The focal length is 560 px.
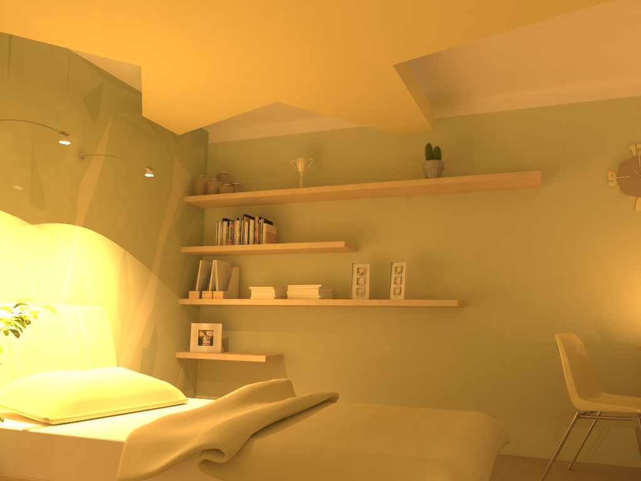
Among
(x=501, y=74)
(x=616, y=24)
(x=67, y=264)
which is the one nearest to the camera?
(x=616, y=24)

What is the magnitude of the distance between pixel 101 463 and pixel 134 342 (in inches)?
69.8

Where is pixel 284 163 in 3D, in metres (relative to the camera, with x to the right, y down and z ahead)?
(-0.29, -0.61, 4.43)

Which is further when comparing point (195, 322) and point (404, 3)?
point (195, 322)

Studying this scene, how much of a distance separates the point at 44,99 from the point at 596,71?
3.30 meters

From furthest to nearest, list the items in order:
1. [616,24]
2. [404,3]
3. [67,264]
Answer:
[67,264] > [616,24] > [404,3]

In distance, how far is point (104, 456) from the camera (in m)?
2.04

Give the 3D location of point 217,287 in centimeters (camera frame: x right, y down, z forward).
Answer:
(-78, 36, 419)

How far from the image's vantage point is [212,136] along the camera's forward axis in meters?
4.71

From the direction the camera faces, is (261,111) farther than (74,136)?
Yes

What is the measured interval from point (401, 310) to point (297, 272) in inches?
33.6

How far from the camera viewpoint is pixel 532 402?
11.6ft

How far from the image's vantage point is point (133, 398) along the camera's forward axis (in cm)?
264

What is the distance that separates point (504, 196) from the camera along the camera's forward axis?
3.79 m

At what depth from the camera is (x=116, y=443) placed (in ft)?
6.67

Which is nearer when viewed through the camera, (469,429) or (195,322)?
(469,429)

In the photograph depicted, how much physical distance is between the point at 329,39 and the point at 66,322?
2.07m

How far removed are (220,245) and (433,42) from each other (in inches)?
90.9

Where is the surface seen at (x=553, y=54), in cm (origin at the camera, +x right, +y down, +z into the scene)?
(137, -109, 326)

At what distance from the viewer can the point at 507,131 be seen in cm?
384

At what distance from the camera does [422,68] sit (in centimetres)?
347

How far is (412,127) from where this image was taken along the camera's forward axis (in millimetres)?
3812

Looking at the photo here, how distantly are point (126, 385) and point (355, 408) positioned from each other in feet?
3.62
